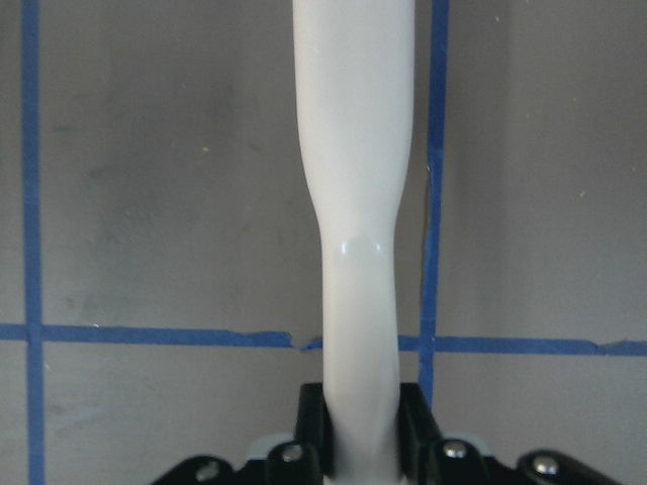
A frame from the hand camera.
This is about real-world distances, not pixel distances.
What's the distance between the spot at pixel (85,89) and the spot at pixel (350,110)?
193 mm

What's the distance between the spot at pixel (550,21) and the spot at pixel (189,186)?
235 mm

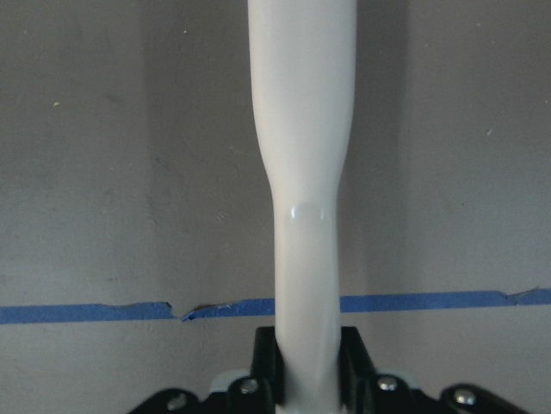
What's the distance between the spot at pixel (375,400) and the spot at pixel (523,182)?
172 mm

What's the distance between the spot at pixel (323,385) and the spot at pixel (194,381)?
109 mm

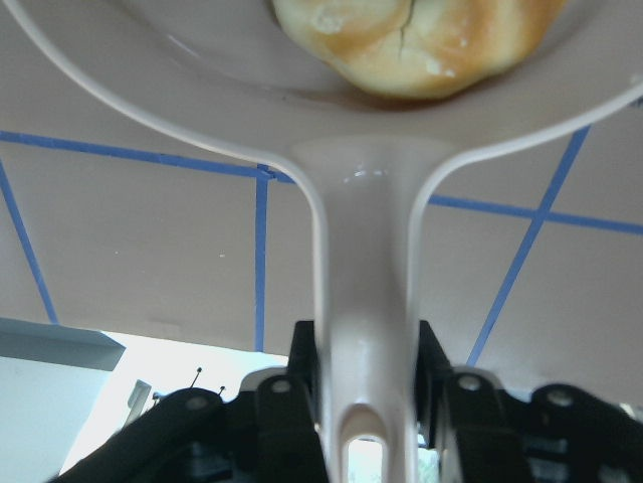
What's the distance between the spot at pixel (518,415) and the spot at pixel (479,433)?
25 mm

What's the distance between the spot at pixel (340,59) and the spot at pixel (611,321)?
419 mm

